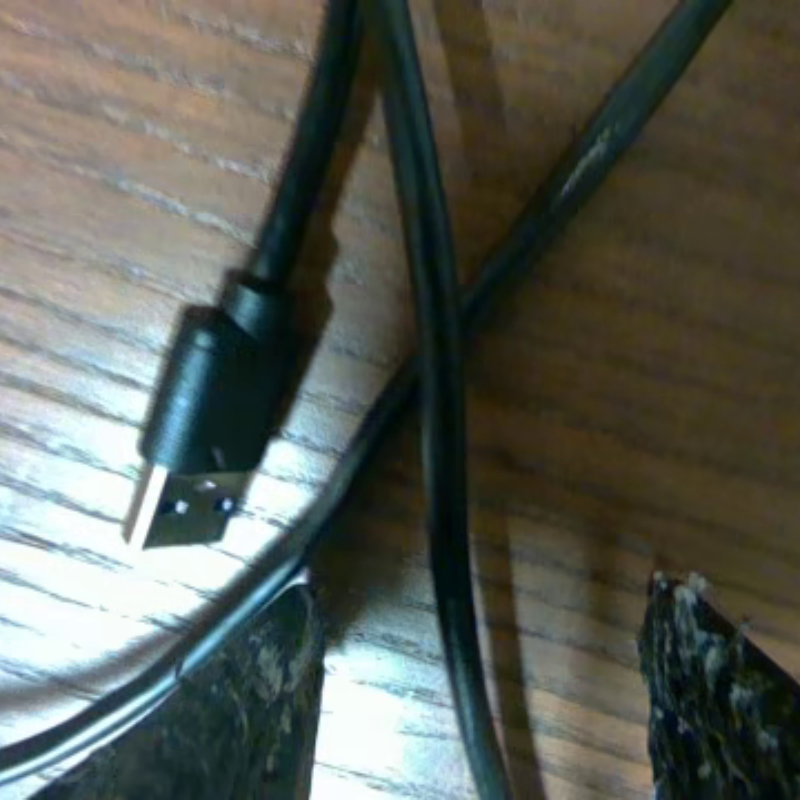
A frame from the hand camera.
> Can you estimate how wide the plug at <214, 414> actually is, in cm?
1.4 centimetres
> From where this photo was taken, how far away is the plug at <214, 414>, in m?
0.083 metres
